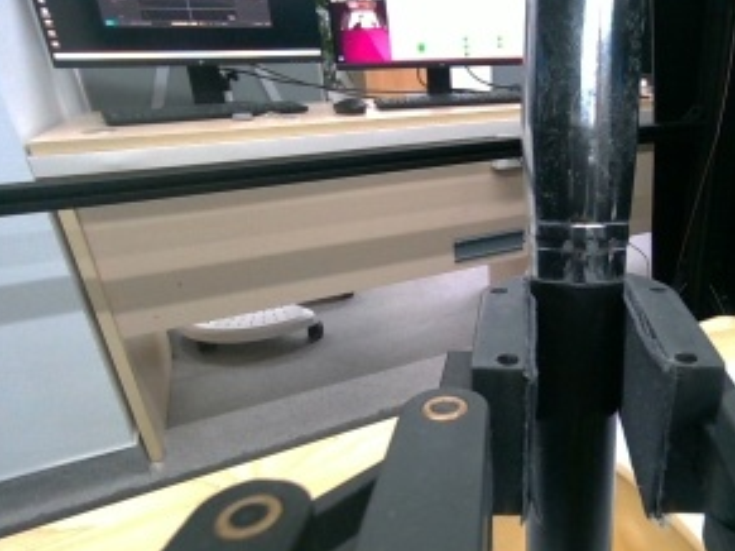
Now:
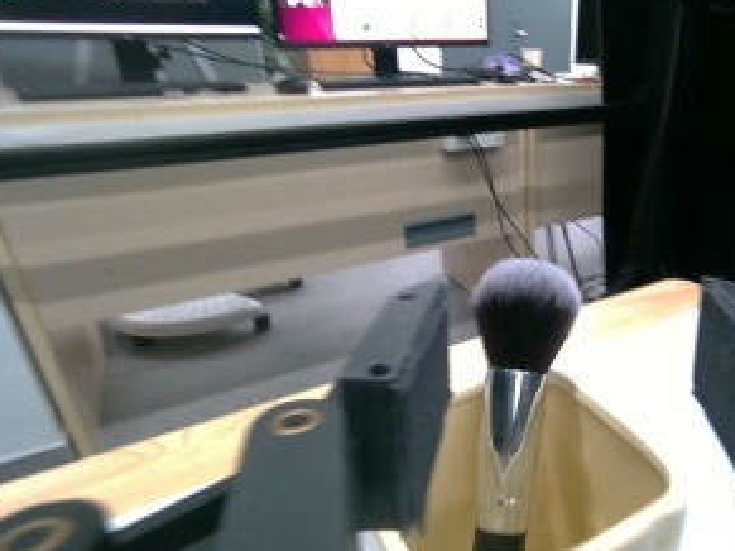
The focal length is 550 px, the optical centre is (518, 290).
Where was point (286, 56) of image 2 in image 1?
[345, 77]
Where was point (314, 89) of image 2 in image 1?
[370, 109]
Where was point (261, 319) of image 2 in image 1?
[315, 328]
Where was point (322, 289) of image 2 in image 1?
[372, 300]
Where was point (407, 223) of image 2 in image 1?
[457, 239]
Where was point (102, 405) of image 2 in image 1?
[168, 408]
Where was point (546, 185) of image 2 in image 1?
hidden
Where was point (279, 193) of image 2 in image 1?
[335, 210]
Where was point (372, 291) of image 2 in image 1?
[420, 303]
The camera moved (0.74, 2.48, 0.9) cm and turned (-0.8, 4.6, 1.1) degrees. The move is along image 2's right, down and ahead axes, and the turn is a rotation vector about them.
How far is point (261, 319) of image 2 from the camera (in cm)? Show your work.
In image 1: (315, 328)
Lens distortion: small
With the camera's turn undone = (315, 328) rotated by (0.8, -4.6, -1.1) degrees = (264, 326)
Shift in y = 326 - 319 = 7 px, too small to triangulate
Depth ≈ 176.1 cm
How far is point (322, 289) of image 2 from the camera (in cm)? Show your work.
In image 1: (372, 300)
Lens distortion: small
With the camera's turn undone = (372, 300) rotated by (0.8, -4.6, -1.1) degrees = (324, 296)
Shift in y = 296 - 289 = 7 px, too small to triangulate
Depth ≈ 208.8 cm
